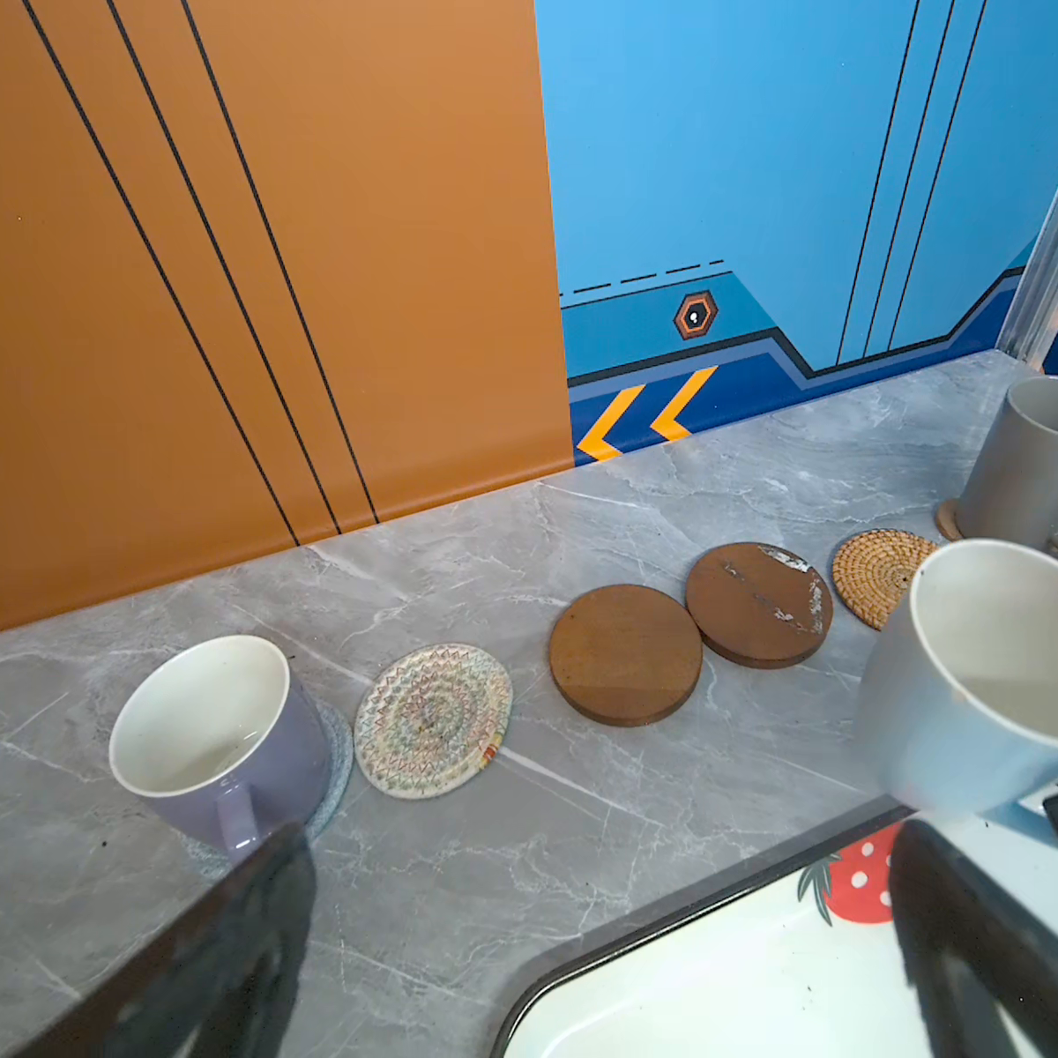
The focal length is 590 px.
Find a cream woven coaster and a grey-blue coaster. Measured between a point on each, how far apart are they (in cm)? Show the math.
Cream woven coaster: pixel (434, 719), depth ≈ 39.5 cm
Grey-blue coaster: pixel (342, 758), depth ≈ 38.3 cm
Offset across the image ≈ 5.9 cm
Depth offset = 39.5 - 38.3 = 1.2 cm
Straight-line distance = sqrt(offset across the image^2 + depth offset^2) = sqrt(5.9^2 + 1.2^2) = 6.0 cm
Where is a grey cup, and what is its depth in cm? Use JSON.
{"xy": [1046, 459], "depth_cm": 41.1}
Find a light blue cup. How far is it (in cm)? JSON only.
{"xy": [996, 677], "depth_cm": 27.2}
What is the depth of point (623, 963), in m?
0.291
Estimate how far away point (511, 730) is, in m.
0.394
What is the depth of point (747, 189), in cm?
51.9
